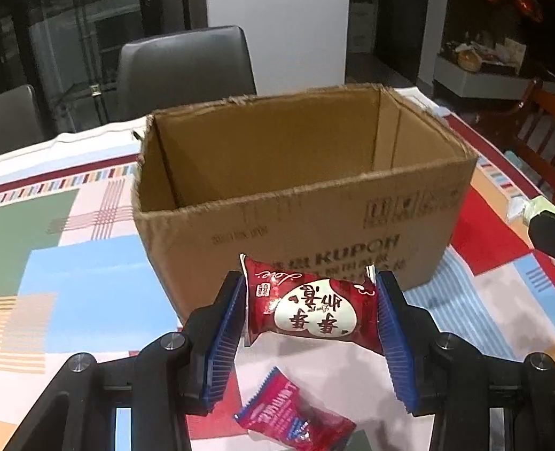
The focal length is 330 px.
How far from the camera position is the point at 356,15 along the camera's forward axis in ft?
9.402

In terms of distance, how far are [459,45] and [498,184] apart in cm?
216.2

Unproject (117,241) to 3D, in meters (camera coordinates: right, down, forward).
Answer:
(-0.197, 0.022, 0.370)

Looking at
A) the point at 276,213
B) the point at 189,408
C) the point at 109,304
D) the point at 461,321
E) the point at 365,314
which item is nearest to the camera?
the point at 189,408

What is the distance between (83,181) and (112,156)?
7.4 cm

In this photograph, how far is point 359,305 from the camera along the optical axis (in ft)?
0.352

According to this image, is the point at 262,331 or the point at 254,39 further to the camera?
the point at 254,39

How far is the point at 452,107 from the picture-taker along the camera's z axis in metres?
2.143

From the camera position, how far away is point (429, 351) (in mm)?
75

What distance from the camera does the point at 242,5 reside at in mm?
1083

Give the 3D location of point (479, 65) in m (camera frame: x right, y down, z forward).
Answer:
(1.394, -1.092, 1.765)

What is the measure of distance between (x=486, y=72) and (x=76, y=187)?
2.473m

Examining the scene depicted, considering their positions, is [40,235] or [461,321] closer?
[461,321]

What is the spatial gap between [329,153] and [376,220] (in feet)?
0.495

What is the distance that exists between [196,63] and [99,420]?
2.942 feet

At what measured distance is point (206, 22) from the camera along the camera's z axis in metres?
1.119

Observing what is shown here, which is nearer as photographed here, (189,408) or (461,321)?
(189,408)

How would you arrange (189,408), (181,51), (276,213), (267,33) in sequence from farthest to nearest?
1. (267,33)
2. (181,51)
3. (276,213)
4. (189,408)

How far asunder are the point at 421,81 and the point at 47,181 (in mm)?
2832

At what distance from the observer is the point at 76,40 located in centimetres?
112.8

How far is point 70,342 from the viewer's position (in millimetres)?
270

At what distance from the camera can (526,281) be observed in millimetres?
287

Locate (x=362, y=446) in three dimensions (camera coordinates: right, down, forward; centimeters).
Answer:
(5.9, 17.1, 20.4)
